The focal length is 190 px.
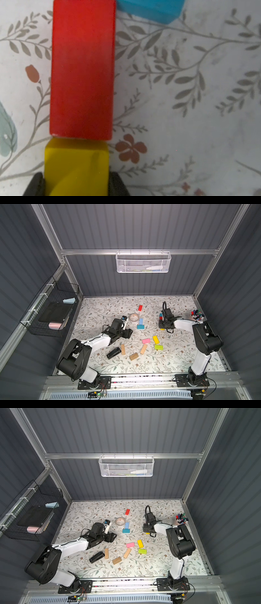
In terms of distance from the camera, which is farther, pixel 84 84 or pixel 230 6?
pixel 230 6

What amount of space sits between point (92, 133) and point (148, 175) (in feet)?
0.129

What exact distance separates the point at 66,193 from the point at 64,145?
1.9cm

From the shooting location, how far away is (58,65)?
0.266 feet

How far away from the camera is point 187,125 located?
0.356ft

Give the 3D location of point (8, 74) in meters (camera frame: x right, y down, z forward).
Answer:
(-0.067, -0.012, 0.090)

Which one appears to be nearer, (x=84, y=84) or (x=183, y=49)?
(x=84, y=84)

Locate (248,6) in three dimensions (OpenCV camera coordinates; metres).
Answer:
(0.056, -0.043, 0.108)

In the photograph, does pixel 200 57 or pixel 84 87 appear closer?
pixel 84 87

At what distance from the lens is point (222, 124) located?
0.112 meters

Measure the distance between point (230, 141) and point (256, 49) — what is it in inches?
1.73

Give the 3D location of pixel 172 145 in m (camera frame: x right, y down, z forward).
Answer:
(0.019, 0.022, 0.108)

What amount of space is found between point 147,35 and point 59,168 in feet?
0.243

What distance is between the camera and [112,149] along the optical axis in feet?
0.339

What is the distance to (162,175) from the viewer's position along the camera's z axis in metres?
0.109

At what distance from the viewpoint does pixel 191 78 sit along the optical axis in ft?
0.350

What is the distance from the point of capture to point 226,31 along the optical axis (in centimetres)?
10.8

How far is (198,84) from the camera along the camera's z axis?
0.353ft

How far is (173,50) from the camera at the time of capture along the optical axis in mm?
104

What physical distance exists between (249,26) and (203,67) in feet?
0.094
